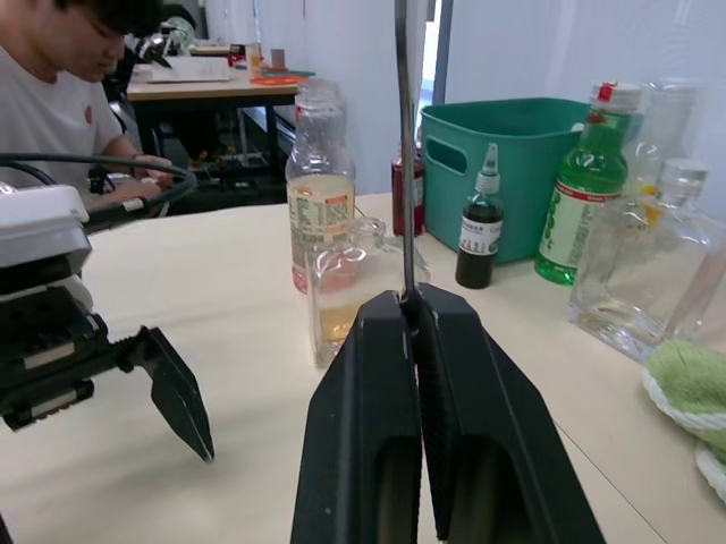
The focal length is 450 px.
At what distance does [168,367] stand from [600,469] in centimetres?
26.4

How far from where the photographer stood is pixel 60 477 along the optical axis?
10.13 inches

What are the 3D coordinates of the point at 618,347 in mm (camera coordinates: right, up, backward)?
(222, -68, -377)

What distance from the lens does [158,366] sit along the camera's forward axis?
0.23m

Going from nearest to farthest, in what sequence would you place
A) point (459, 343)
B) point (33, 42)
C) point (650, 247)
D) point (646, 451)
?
point (459, 343)
point (646, 451)
point (650, 247)
point (33, 42)

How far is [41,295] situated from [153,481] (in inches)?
5.28

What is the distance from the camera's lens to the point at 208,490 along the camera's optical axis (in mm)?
252

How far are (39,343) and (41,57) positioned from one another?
34.04 inches

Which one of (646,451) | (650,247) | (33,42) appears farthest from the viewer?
(33,42)

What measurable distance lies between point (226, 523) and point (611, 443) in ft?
0.81

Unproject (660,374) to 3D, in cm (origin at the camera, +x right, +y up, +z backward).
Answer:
(21.4, -7.6, -31.2)

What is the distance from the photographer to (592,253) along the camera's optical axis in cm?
38.6

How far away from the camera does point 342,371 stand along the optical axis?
68 millimetres

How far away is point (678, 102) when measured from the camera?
1.346 feet

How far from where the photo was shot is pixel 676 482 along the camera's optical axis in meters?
0.27

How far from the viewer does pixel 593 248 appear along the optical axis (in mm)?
385

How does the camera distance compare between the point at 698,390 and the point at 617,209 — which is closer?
the point at 698,390

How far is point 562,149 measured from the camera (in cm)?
43.9

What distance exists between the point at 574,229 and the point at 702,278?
0.419 ft

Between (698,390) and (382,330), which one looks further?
(698,390)

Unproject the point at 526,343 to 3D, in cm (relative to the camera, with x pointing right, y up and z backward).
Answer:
(14.5, -6.6, -38.4)

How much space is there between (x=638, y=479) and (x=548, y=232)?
25.7 centimetres

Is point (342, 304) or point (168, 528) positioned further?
point (342, 304)
